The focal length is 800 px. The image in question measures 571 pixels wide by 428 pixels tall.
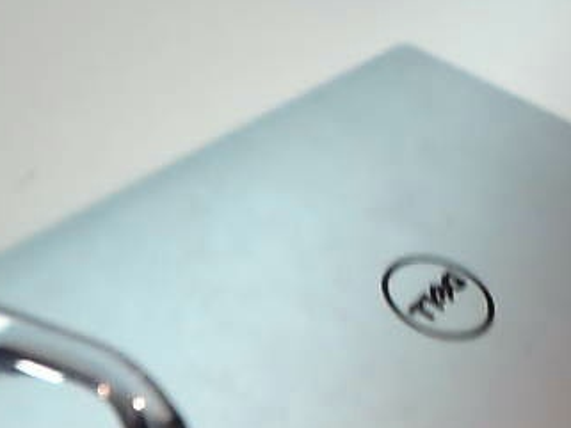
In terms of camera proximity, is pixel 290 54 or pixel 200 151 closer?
pixel 200 151

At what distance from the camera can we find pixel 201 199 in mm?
300

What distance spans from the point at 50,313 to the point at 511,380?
14.5 cm

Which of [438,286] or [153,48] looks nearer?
[438,286]

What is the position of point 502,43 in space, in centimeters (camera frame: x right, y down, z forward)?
(13.7, -10.8, 51.9)

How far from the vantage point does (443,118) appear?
38.0 cm

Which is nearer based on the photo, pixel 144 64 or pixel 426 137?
pixel 426 137

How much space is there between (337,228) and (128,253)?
78 millimetres

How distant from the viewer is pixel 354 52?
474 millimetres

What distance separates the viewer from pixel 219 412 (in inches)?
8.88

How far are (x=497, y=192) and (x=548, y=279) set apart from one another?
5.3 centimetres

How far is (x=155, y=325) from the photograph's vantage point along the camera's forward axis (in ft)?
0.810

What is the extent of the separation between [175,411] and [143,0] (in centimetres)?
32.0

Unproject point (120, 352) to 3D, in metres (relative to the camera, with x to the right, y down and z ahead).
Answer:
(-0.048, 0.040, 0.233)

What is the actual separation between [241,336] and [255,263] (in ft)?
0.114

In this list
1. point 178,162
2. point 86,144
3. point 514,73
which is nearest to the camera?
point 178,162

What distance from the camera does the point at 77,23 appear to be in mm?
445

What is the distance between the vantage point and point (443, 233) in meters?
0.310

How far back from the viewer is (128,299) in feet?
0.833

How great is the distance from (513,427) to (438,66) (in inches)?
9.12

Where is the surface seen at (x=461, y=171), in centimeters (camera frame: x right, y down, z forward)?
(7.5, -1.8, 34.7)

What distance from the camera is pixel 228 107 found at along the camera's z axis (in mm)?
402

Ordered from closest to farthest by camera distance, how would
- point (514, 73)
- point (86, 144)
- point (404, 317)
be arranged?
point (404, 317)
point (86, 144)
point (514, 73)
